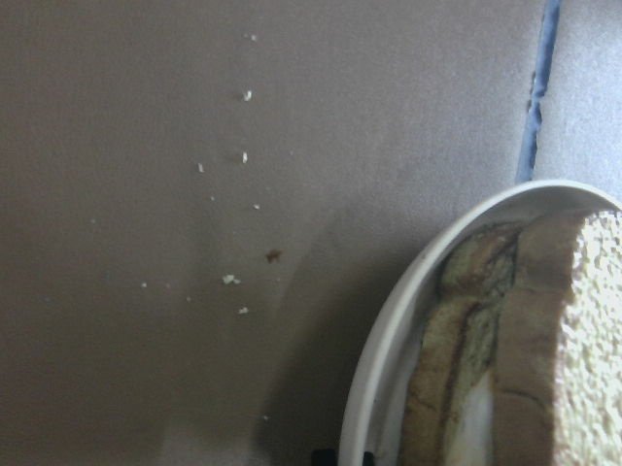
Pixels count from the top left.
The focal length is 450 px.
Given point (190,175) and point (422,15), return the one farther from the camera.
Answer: point (422,15)
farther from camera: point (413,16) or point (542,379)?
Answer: point (413,16)
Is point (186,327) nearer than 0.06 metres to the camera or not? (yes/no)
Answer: no
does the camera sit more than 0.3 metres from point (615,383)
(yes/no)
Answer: no
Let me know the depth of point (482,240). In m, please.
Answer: 0.158
